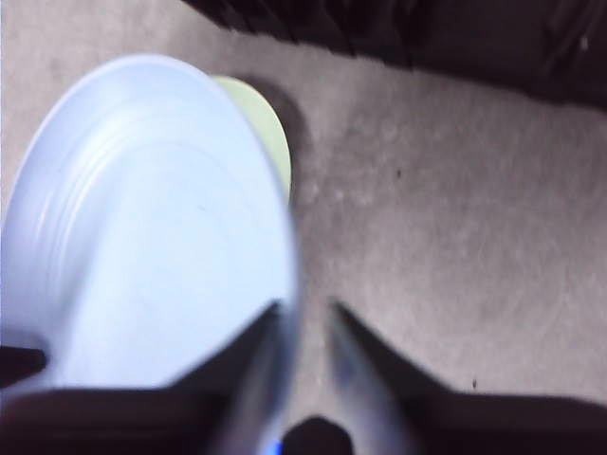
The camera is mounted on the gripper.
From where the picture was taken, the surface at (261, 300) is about 0.148 meters away.
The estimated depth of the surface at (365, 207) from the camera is 0.362 meters.
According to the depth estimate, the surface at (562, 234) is 0.294 meters from the camera.
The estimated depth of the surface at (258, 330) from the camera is 0.105 meters.
